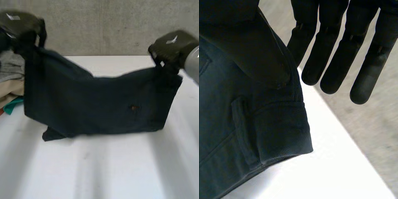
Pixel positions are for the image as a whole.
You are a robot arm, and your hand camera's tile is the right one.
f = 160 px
<question>depth from camera for the point at [373, 163]
Tell me briefly.</question>
<answer>Roughly 25.5 in.</answer>
<question>is the camera less than 11 in away from the point at [309, 186]
Yes or no?</question>
<answer>No.</answer>
<question>Estimate the distance between the camera and the point at [291, 9]. Tell me briefly.</question>
<answer>Roughly 31.5 in from the viewpoint.</answer>
<question>At what distance from the camera does the point at [329, 115] appear? Tell me briefly.</question>
<answer>Around 26.9 in.</answer>
<question>How far apart are the point at [309, 186] and the point at [393, 147] in real space, point to point? Tell me briefly.</question>
<answer>approx 15.3 in</answer>
<question>What is the distance between the camera and the point at [393, 147]? Tell me briefly.</question>
<answer>About 23.5 in from the camera.</answer>
<question>Check whether the distance from the camera to the point at [344, 133] exceeds 40 in. Yes or no?</question>
<answer>No.</answer>
